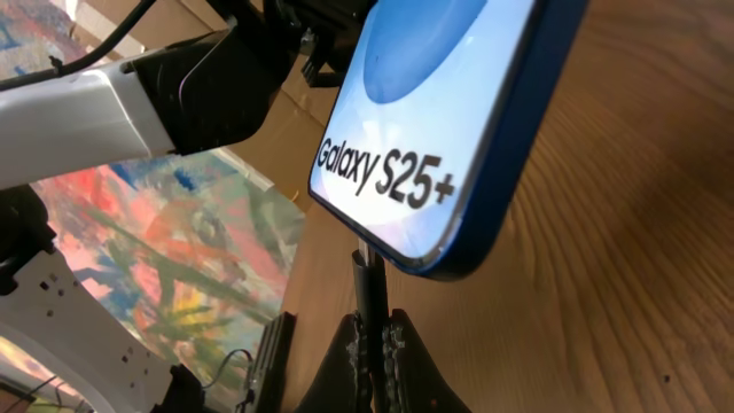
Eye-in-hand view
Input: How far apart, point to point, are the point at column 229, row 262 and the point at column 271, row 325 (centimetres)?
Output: 51.8 cm
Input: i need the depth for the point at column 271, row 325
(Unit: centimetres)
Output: 62.7 cm
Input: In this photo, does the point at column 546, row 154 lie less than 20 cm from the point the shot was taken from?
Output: no
